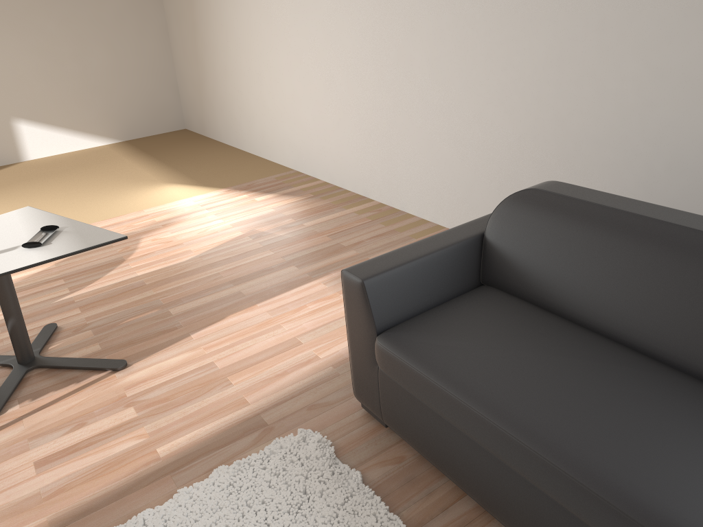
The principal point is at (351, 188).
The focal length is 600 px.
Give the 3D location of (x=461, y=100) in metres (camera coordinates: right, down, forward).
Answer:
(0.70, -0.57, 3.87)

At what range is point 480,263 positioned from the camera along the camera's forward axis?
252 cm

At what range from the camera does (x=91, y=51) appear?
7.72 metres

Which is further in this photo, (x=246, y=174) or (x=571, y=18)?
(x=246, y=174)

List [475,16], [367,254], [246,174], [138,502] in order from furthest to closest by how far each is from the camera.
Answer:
[246,174]
[367,254]
[475,16]
[138,502]

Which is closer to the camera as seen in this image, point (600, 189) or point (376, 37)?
point (600, 189)

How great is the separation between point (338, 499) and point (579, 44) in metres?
2.38

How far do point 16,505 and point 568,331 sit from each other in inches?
81.6

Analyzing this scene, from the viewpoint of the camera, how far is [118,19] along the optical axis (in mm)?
7820

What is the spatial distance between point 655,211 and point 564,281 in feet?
1.29

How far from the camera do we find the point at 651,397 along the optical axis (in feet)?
5.69

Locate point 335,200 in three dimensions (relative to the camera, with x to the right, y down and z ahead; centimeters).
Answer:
(-14, 10, 508)

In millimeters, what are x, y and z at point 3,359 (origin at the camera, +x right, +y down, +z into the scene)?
(-1787, 880, 3105)

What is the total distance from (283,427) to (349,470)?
1.28 ft

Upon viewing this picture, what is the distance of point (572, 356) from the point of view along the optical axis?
1.95 meters

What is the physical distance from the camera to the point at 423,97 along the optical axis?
4166mm

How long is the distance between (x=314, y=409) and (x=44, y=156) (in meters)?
6.48

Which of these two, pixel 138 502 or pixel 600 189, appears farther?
pixel 600 189

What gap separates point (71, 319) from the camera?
3500mm

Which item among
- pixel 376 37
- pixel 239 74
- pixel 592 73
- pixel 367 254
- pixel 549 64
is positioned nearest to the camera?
pixel 592 73

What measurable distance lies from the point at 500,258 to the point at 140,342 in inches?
76.6

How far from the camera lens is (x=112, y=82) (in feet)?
26.1

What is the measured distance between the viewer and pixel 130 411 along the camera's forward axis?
265 cm
